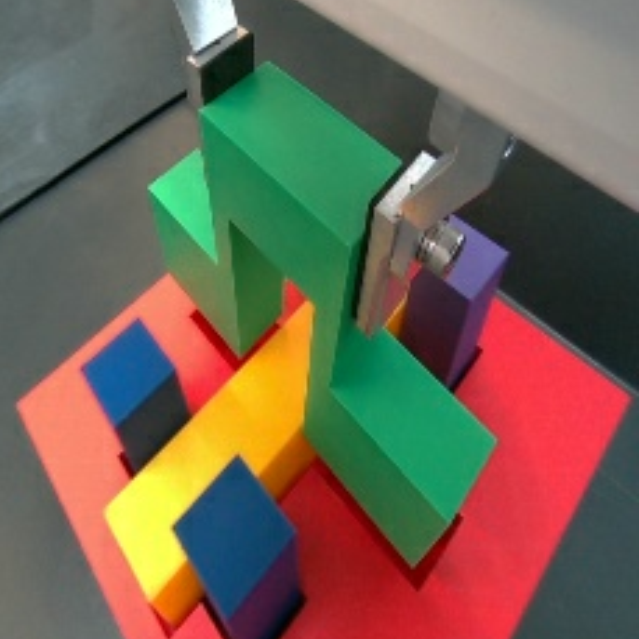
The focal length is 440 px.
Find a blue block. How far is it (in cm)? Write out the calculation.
Position in the image: (235, 537)
Edges: (203, 585), (295, 539)
Span in the image = √((295 - 203)² + (585 - 539)²) = 103 px
Actual span ≈ 3.1 cm
Depth = focal length × actual span / span in the image = 440 × 3.1 / 103 = 13.2 cm
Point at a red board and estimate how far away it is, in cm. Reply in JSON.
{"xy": [553, 417], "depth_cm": 21.3}
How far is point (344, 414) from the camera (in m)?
0.16
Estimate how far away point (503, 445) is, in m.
0.21
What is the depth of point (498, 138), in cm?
8.7
